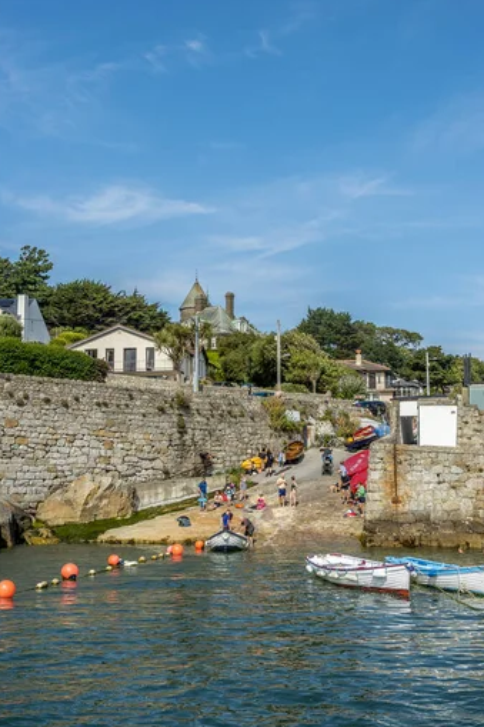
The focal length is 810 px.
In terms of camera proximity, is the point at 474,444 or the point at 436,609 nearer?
the point at 436,609

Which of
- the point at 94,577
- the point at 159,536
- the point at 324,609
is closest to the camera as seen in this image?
the point at 324,609

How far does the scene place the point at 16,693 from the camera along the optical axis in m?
14.1

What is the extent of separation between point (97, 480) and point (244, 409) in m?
14.0

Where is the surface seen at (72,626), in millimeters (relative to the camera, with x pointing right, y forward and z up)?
(-3973, 19105, -6145)

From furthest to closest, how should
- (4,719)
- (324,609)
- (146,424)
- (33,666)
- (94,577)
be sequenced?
(146,424) → (94,577) → (324,609) → (33,666) → (4,719)

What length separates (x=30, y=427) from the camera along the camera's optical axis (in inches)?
1416

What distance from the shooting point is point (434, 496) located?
3193cm

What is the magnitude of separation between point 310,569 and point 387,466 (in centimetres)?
849

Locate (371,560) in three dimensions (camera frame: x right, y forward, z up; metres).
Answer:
(4.14, 25.82, -6.27)

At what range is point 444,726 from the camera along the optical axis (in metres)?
12.6

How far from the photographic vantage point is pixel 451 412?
110 ft

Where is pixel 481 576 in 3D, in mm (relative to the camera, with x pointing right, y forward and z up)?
(6454, 21784, -5724)

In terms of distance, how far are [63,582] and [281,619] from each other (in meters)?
8.30

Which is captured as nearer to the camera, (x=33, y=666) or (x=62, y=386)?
(x=33, y=666)

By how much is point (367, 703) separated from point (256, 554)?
1620cm

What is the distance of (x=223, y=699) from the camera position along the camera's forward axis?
13.9 metres

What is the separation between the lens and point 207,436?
44311 millimetres

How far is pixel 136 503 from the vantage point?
3738cm

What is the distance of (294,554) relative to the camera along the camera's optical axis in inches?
1154

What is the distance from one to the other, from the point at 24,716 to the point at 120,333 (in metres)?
56.0

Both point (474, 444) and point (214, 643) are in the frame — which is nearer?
point (214, 643)

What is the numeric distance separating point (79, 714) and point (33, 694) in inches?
54.2
